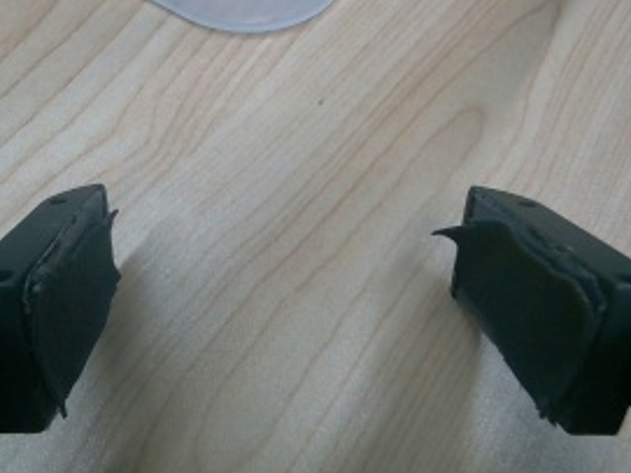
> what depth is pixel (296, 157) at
approximately 0.118 metres
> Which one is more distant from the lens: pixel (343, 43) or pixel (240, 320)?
pixel (343, 43)
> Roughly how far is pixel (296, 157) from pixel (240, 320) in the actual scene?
approximately 0.041 metres
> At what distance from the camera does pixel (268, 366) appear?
approximately 0.097 metres
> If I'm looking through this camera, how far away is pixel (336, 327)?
approximately 0.102 metres
